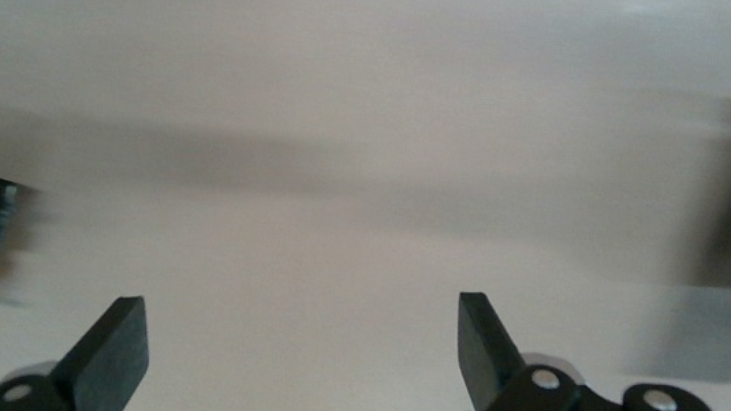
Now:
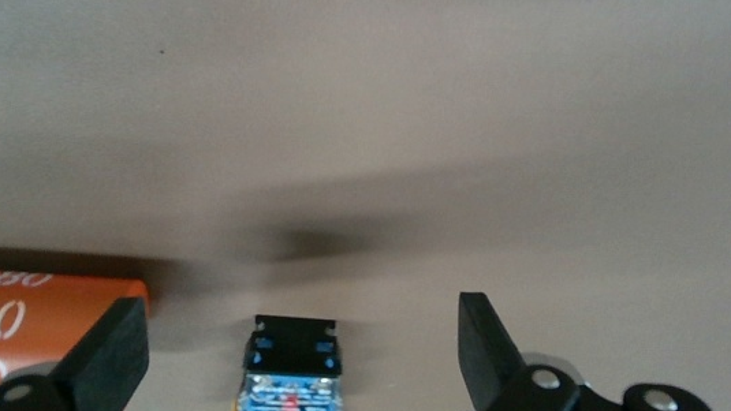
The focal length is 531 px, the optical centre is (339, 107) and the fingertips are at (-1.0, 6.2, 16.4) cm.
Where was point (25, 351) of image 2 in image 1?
out of view
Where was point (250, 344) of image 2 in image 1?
out of view
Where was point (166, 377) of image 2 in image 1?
out of view
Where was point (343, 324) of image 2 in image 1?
[17, 186]
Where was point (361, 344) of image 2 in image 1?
[32, 207]
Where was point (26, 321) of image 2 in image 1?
out of view
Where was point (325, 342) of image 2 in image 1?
out of view
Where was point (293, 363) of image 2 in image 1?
out of view
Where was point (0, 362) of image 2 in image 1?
out of view
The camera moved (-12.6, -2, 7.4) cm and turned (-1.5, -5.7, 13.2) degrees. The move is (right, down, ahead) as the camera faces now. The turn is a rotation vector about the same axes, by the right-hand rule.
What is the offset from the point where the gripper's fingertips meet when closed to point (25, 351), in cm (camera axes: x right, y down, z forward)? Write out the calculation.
Match in image 1: out of view, so can't triangulate
Estimated depth: about 16.7 cm
Right of the camera: about -10.0 cm
Down from the camera: about 7.8 cm
Offset = (right, down, depth) - fingertips = (-10.0, 7.8, 16.7) - (-1.0, 6.2, 16.4) = (-9.0, 1.6, 0.3) cm
Between the fingers? no
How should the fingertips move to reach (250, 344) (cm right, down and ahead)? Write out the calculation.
Match in image 1: out of view, so can't triangulate
Estimated depth: about 19.4 cm
Right of the camera = (x - centre x) * depth / focal length = (250 - 339) * 19.4 / 531 = -3.3 cm
Down from the camera = (y - centre y) * depth / focal length = (344 - 107) * 19.4 / 531 = 8.7 cm
Offset = (right, down, depth) - fingertips = (-3.3, 8.7, 19.4) - (-1.0, 6.2, 16.4) = (-2.3, 2.5, 3.0) cm
Between the fingers? no
